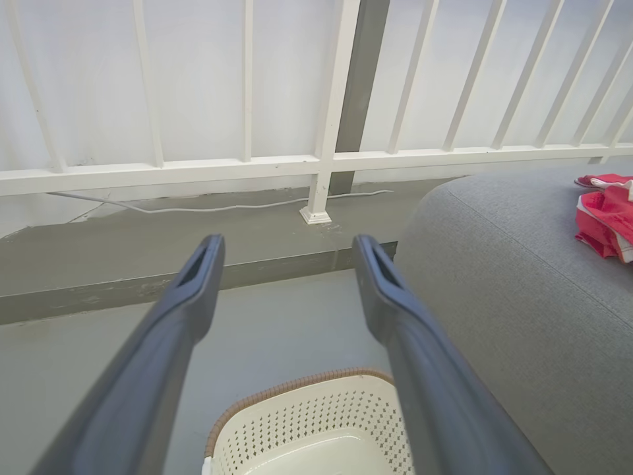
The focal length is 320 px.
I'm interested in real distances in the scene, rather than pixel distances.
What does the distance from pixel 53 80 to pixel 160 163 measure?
0.33 metres

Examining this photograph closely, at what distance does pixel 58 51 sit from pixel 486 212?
3.030 ft

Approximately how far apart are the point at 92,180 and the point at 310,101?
63.0 cm

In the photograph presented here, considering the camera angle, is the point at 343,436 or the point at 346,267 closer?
the point at 343,436

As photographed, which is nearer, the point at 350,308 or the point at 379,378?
the point at 379,378

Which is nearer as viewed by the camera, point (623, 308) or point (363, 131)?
point (623, 308)

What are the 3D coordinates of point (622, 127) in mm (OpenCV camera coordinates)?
(1080, -389, 1208)

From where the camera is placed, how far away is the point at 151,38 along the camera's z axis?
698 millimetres

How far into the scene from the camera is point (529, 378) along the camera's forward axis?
461 millimetres

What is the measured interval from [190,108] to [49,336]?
62.8 cm

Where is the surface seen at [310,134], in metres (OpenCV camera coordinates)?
(-0.021, -0.322, 1.011)

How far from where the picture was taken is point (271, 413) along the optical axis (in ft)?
1.46

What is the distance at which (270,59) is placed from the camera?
0.84 meters

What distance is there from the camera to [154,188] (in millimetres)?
888

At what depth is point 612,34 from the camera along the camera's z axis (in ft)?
3.39

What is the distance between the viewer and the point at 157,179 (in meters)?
0.65

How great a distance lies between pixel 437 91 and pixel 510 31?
241mm

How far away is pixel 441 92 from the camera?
3.477 ft

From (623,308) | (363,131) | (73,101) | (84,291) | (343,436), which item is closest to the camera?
(623,308)

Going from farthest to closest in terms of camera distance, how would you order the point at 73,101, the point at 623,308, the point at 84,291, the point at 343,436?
the point at 73,101
the point at 84,291
the point at 343,436
the point at 623,308

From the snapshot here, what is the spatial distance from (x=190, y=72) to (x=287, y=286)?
59.4 cm

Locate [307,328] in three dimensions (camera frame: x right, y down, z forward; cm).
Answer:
(-2.0, 19.3, 69.7)

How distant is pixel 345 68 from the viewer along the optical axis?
68.7 cm
